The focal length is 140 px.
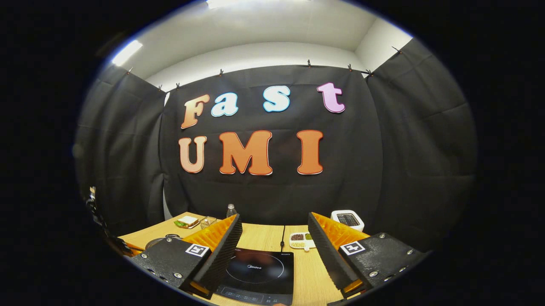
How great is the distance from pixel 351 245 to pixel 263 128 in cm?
84.1

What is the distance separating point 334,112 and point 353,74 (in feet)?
1.768

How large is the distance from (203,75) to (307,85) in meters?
0.985

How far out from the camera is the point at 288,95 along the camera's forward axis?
2.768 feet

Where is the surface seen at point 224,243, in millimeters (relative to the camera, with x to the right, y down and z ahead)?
(-40, 79, 82)

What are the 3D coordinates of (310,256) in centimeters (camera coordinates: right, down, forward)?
(15.6, 48.3, 41.0)

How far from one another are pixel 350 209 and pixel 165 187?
1464 millimetres

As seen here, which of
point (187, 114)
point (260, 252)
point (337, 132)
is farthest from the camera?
point (187, 114)

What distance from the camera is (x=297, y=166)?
81.9 centimetres

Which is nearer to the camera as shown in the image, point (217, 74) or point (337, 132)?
point (337, 132)

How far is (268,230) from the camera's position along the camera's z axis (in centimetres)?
68.1

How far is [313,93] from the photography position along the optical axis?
82.6 centimetres

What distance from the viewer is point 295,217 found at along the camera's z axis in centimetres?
80.5

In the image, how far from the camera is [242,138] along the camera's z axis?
2.811 ft

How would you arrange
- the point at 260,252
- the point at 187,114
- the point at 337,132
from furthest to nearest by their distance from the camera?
the point at 187,114 > the point at 337,132 > the point at 260,252

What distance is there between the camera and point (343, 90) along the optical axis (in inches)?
31.92

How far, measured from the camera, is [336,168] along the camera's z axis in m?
0.796

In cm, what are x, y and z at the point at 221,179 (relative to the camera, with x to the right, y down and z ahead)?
(-35.4, 18.0, 85.9)

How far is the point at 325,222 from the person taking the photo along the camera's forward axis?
0.116 m

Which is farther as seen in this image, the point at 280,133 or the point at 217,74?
the point at 217,74

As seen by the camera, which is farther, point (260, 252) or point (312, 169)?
point (312, 169)

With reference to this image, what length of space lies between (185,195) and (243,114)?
0.898 m

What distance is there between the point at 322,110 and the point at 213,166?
850 mm
